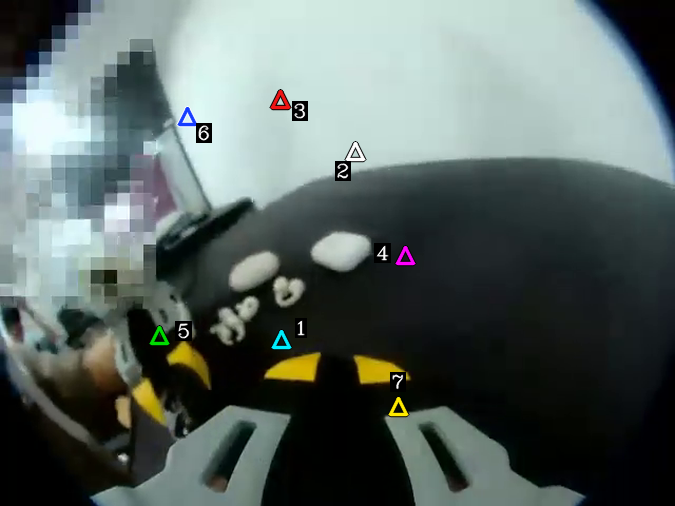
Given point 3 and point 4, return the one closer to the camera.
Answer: For point 3 versus point 4, closer to the camera is point 4.
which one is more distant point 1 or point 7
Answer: Comparing how far point 1 and point 7 are from the camera, the farther is point 1.
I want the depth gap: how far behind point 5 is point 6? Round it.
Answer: Point 6 sits deeper in the scene than point 5, by 112 cm.
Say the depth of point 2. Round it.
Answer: Point 2 lies at roughly 62 cm from the camera.
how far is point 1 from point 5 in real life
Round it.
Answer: The vector from point 5 to point 1 has a length of 10 cm.
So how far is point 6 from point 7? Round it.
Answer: Going straight from point 6 to point 7 covers 207 cm.
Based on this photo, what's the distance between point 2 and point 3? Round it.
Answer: As the crow flies, point 2 to point 3 is 37 cm.
